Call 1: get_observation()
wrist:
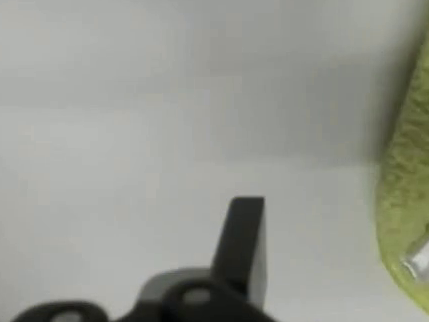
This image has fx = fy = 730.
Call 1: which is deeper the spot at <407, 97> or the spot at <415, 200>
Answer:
spot at <415, 200>
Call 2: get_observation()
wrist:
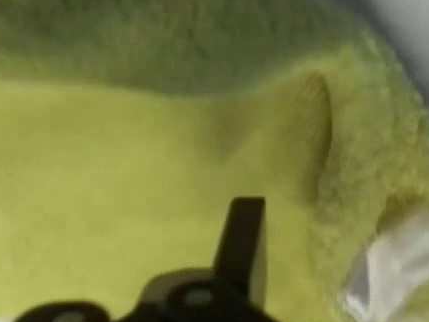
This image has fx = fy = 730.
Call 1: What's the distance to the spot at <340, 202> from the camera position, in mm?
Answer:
218
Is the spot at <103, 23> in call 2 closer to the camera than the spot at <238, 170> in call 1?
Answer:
Yes.
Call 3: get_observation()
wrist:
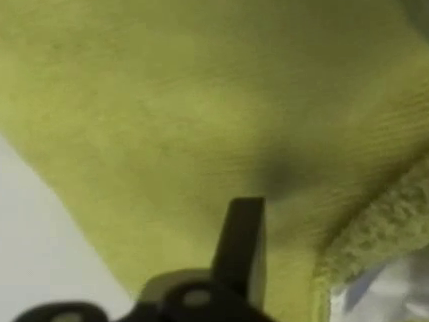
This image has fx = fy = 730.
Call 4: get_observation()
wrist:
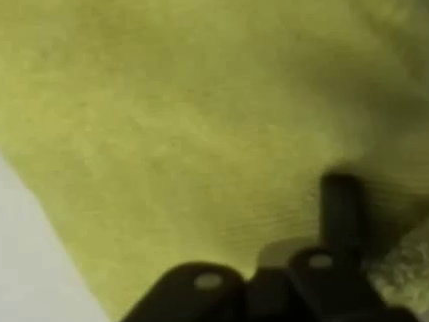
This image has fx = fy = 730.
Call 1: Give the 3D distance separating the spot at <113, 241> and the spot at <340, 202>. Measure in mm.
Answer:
84
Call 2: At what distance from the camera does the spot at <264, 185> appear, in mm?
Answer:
173
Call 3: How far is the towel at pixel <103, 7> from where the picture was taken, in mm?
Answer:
159
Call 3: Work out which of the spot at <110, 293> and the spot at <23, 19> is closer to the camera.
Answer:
spot at <23, 19>
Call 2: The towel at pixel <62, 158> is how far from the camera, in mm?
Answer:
174
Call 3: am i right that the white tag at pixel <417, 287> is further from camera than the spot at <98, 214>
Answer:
No.
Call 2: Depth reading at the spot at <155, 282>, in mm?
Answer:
124
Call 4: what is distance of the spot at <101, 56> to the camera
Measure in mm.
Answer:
158
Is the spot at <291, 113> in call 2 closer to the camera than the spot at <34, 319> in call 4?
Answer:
Yes.
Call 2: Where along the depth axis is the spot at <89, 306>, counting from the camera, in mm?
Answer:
116
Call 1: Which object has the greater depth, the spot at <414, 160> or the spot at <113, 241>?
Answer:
spot at <113, 241>
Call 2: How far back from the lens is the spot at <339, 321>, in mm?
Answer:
183
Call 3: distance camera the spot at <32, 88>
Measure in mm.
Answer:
177
